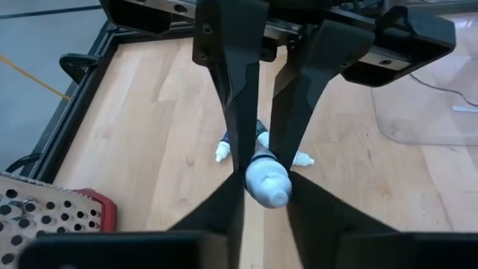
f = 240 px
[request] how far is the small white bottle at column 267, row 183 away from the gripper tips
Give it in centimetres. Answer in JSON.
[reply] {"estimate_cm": 1.9}
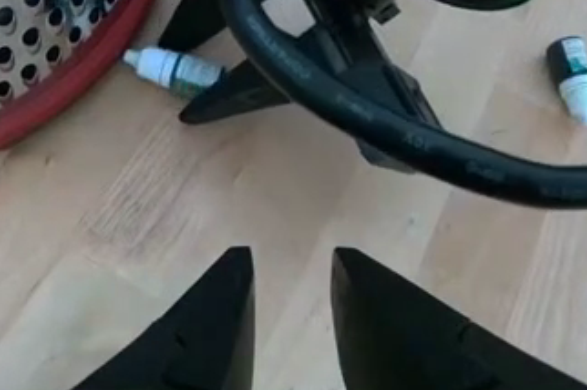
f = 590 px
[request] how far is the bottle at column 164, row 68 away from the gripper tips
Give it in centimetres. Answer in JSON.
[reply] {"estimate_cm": 18.8}
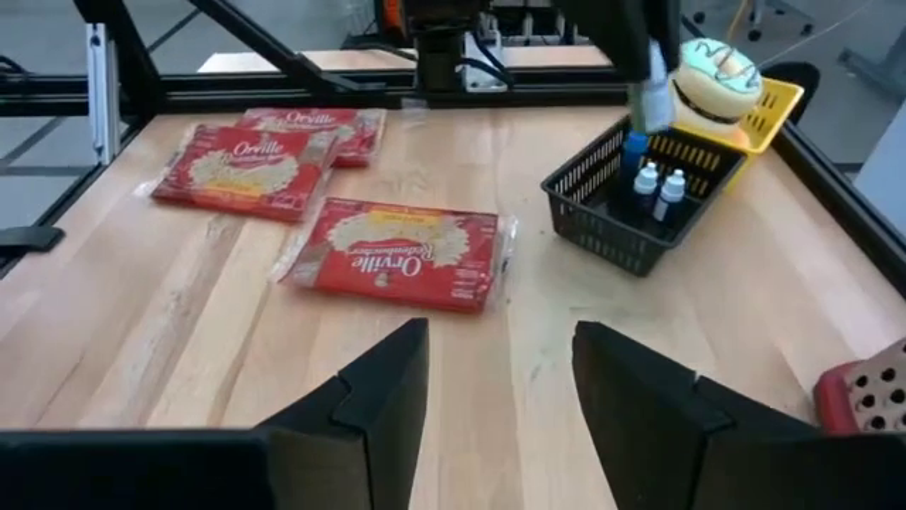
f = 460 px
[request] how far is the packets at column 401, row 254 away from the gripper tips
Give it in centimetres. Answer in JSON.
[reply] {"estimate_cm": 25.9}
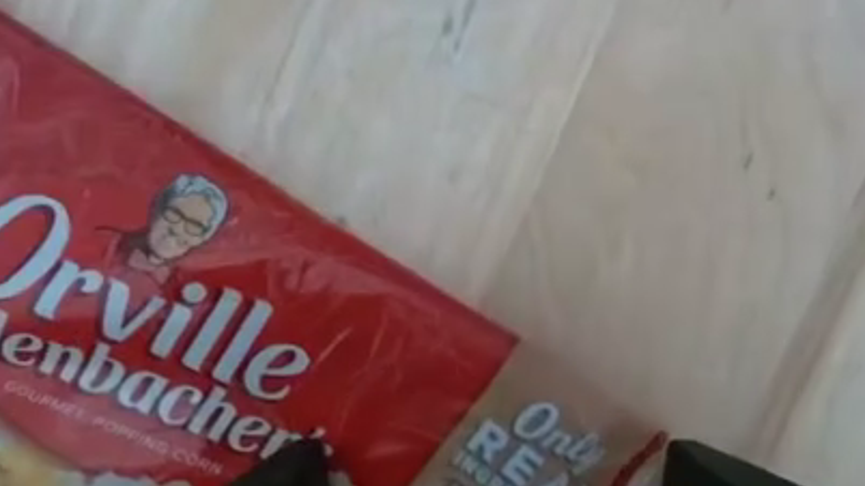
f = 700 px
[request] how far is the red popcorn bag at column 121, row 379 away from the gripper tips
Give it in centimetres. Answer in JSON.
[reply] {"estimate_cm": 5.8}
